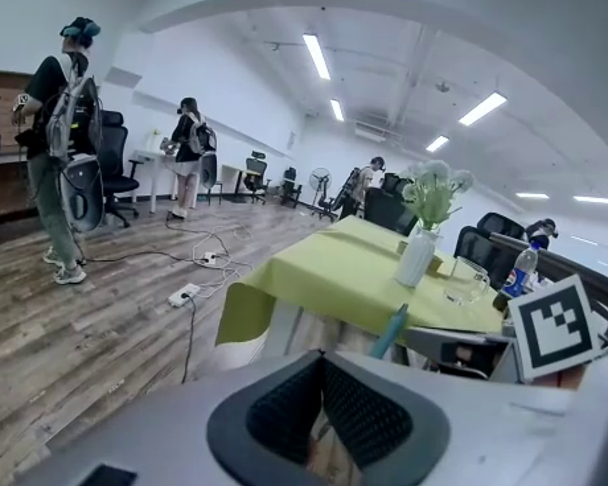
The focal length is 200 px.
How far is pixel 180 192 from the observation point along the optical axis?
2.37 m

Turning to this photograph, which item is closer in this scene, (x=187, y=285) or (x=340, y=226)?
(x=340, y=226)

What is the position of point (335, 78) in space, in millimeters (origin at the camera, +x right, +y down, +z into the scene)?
(641, -3692, 3752)

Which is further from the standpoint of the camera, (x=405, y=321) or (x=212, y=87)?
(x=212, y=87)

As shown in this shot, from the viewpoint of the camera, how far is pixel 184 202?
243.2 centimetres

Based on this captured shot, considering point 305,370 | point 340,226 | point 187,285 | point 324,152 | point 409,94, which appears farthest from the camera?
point 324,152

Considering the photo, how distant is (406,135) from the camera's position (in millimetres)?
4902

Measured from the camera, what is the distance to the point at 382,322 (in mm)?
284

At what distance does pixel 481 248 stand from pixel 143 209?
3576 mm

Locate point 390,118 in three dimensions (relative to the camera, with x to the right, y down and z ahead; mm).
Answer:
(2235, -3341, 4563)

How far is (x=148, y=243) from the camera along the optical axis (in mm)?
1636

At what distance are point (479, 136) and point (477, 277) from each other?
5.36 meters

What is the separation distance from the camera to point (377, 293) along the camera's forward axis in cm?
31.5

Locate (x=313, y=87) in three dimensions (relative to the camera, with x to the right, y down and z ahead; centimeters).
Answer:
(19.9, -385.7, 428.6)

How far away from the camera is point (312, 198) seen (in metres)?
6.10

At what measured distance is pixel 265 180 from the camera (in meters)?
5.03

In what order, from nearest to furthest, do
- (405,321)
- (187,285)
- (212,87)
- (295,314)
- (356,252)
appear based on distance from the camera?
(405,321) < (295,314) < (356,252) < (187,285) < (212,87)

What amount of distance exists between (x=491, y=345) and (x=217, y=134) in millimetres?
4291

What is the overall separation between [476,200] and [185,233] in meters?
6.75

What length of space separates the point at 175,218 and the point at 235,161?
230.0cm

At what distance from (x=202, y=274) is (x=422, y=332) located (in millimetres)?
1623

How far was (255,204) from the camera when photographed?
15.376ft

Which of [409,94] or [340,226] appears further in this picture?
[409,94]
